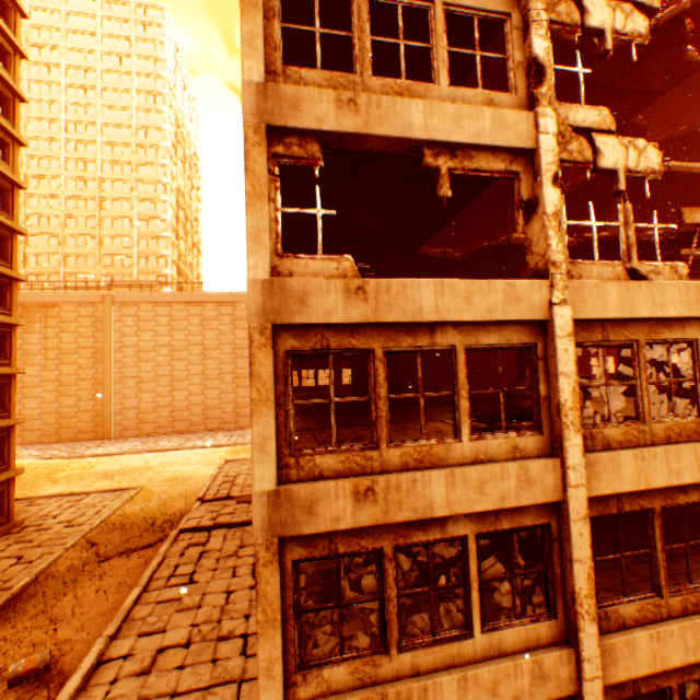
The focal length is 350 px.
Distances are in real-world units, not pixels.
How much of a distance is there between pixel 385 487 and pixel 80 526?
24245 mm

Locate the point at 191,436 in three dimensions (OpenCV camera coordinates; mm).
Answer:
(-19474, 10714, 43125)

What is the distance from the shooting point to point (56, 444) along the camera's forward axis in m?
41.9

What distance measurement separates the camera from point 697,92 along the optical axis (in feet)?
56.8

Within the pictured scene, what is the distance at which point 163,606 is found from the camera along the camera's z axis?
1245 centimetres

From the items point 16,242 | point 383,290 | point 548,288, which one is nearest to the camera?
point 383,290

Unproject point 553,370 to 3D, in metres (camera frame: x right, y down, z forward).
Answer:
(3.43, 0.34, 5.88)

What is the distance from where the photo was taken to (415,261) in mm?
13188

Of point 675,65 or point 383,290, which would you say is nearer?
point 383,290

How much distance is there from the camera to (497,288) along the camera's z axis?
19.0 ft

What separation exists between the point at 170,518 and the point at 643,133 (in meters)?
31.7

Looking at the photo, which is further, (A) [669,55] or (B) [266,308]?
(A) [669,55]

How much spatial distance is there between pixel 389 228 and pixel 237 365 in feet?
137

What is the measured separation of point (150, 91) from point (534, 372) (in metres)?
75.5

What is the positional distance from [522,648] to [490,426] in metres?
4.10

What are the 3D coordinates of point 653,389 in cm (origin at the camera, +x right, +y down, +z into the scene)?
(759, 100, 876)

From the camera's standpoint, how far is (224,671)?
31.2 feet

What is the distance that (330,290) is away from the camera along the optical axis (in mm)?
5266

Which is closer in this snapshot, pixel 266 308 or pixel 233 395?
pixel 266 308

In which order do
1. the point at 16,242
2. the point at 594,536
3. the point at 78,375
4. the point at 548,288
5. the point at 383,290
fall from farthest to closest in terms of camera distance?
the point at 78,375 → the point at 16,242 → the point at 594,536 → the point at 548,288 → the point at 383,290

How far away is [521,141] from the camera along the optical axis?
20.0 feet

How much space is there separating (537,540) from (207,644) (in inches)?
395

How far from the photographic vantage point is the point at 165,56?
2281 inches
